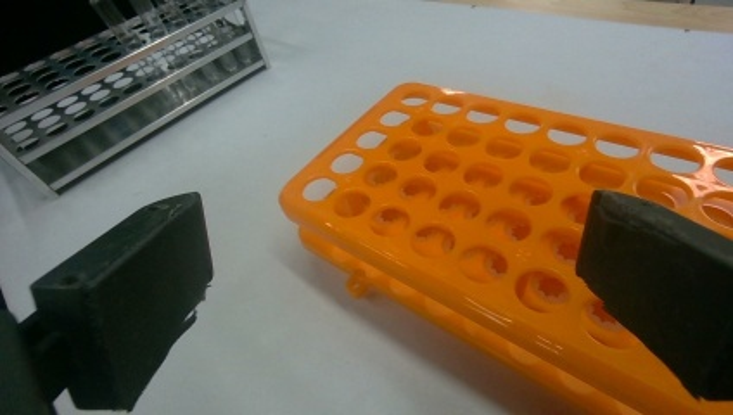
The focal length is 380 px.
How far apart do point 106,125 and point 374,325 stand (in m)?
0.306

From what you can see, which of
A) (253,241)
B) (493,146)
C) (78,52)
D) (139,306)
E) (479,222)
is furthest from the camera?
(78,52)

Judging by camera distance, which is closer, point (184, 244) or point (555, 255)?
point (184, 244)

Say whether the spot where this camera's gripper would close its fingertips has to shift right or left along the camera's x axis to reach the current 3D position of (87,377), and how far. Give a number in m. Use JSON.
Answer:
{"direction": "left", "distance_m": 0.052}

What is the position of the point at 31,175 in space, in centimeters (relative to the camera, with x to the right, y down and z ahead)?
(-27.0, -2.7, 30.1)

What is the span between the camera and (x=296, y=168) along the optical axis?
28.7 cm

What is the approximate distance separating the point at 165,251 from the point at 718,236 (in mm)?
99

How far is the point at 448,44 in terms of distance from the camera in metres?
0.377

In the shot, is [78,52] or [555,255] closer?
[555,255]

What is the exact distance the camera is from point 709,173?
0.508ft

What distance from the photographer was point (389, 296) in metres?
0.182

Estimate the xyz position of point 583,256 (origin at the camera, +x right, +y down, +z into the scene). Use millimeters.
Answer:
(49, 11, 83)

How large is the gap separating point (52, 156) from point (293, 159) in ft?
0.678

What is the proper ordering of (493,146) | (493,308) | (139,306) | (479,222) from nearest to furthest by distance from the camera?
(139,306), (493,308), (479,222), (493,146)

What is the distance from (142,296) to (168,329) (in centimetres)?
1.0

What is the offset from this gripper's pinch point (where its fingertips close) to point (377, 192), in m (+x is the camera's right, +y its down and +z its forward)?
(-0.003, -0.016, 0.070)

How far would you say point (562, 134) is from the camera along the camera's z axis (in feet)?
0.644

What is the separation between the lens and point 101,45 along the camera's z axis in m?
0.345

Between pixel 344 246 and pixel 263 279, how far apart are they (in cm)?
7.3

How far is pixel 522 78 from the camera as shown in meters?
0.312

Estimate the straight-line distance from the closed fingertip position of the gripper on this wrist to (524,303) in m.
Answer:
0.060

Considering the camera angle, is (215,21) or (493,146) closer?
(493,146)

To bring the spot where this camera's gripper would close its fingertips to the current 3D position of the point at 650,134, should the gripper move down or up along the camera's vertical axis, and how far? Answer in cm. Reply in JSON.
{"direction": "up", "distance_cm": 4.3}

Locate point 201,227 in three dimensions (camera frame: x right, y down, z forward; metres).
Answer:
(-0.036, 0.004, 0.081)

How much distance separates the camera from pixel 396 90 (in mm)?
243

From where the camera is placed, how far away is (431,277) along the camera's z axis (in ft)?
0.485

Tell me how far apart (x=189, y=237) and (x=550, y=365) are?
0.134 metres
